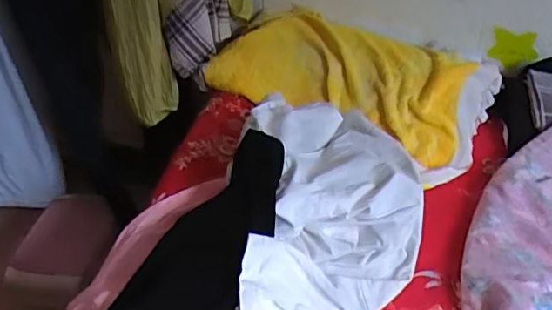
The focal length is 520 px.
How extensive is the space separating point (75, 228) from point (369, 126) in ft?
2.742

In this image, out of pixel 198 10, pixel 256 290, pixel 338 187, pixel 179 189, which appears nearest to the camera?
pixel 256 290

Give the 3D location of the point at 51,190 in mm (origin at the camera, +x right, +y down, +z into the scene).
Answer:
(-555, 87, 1293)

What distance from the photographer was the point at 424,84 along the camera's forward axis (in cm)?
100.1

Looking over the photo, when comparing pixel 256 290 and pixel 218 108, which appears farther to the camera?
pixel 218 108

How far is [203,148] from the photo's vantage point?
0.976 meters

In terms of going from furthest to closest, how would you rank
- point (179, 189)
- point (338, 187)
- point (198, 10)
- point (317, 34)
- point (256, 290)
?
point (317, 34) > point (198, 10) > point (179, 189) > point (338, 187) > point (256, 290)

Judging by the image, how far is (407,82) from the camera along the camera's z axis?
3.268 feet

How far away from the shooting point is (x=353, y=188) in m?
0.768

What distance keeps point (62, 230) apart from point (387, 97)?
89.5 cm

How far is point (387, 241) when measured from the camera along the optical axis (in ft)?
2.547

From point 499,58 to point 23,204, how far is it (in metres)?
1.154

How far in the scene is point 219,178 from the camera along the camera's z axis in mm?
859

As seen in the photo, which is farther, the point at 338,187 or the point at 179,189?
the point at 179,189

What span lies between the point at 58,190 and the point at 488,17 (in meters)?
1.093

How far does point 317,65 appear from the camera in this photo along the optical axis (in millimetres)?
1094

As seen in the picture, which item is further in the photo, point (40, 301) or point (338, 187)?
point (40, 301)

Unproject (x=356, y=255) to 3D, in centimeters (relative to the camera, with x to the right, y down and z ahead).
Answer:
(11.9, 14.8, 76.8)

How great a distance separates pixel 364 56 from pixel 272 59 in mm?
190

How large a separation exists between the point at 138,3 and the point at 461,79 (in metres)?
0.646

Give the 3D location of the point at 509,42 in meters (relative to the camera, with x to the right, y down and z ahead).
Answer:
(0.502, -0.242, 1.115)

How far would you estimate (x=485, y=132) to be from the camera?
103.4 cm

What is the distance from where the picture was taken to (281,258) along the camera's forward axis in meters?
0.676
